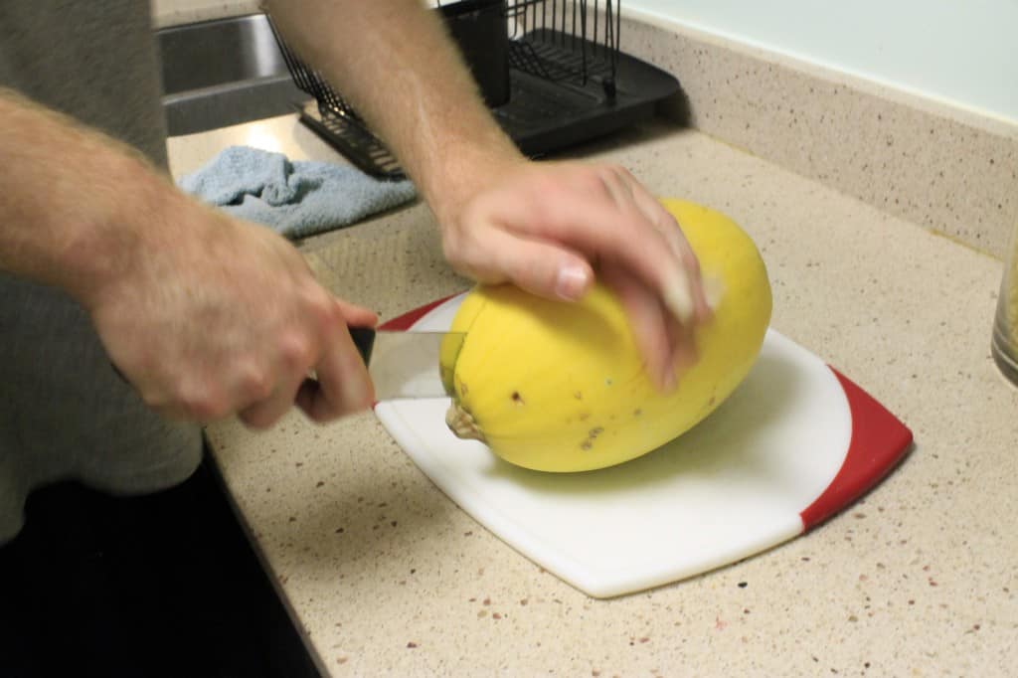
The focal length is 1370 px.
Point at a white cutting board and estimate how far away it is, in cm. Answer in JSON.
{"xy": [676, 482], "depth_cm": 92.9}
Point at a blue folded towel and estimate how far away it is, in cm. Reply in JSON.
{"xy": [292, 191], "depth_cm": 130.5}
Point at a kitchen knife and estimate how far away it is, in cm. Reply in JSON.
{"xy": [405, 361], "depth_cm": 91.9}
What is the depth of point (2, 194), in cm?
74.9
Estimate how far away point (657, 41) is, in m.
1.477
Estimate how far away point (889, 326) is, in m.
1.081
